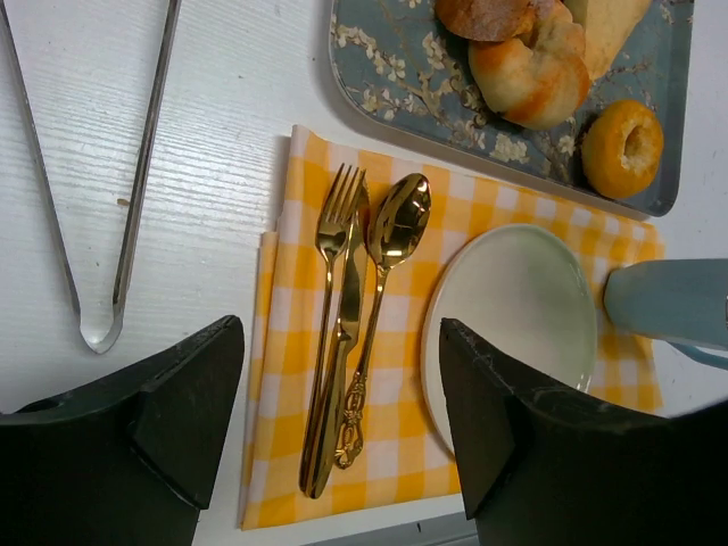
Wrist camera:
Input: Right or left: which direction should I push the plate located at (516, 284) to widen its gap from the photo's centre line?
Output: Right
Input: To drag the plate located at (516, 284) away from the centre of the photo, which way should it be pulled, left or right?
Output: Right
